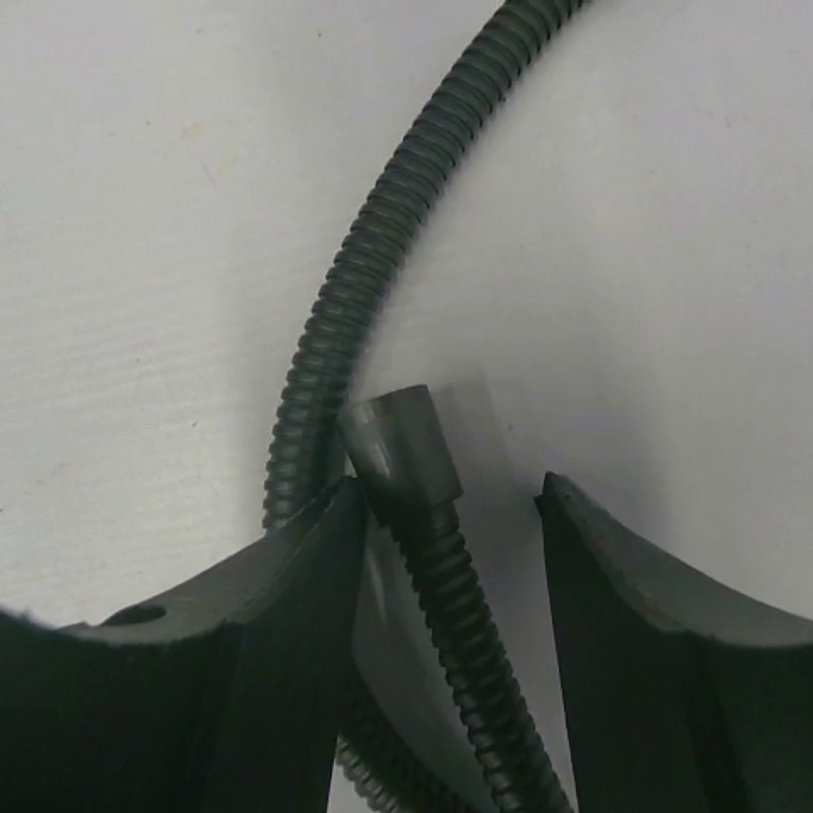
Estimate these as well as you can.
**How far is the grey hose end nut from where the picture was taken? (in cm) Roughly is fine.**
around 14 cm

**Please check if the grey hose end nut's width goes beyond 0.89 cm.**
yes

